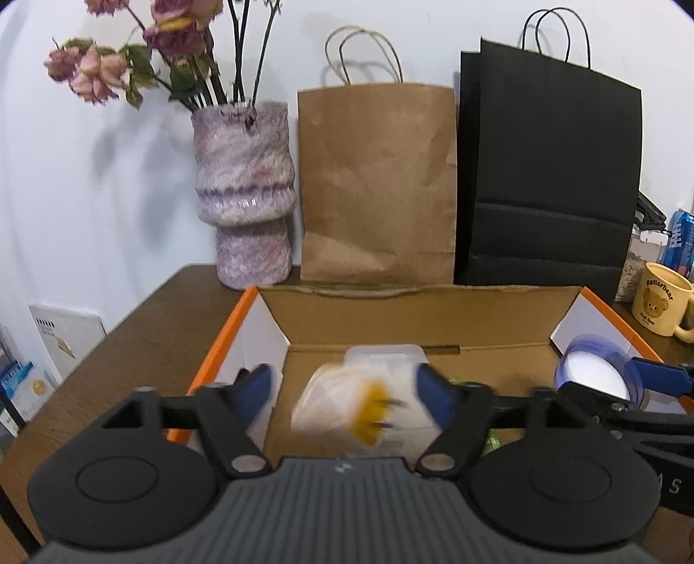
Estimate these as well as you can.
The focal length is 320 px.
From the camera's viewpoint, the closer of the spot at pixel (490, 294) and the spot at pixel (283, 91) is the spot at pixel (490, 294).
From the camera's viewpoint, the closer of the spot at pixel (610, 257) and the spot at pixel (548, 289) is the spot at pixel (548, 289).
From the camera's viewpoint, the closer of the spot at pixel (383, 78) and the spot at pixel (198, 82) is the spot at pixel (198, 82).
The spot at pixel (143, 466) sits 5.0 centimeters from the camera.
